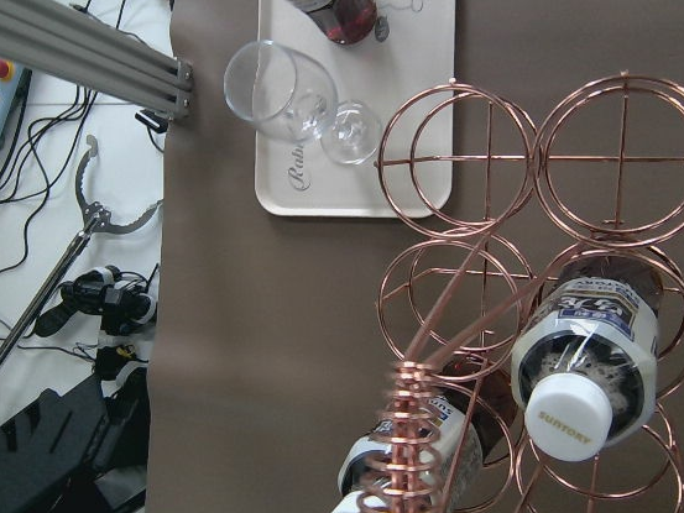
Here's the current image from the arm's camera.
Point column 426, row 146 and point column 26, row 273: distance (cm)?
Close to 69.2 cm.
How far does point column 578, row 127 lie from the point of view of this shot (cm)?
About 53.7 cm from the camera.
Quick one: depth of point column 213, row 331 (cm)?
67.9 cm, roughly.
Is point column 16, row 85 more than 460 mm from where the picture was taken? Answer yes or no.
Yes.
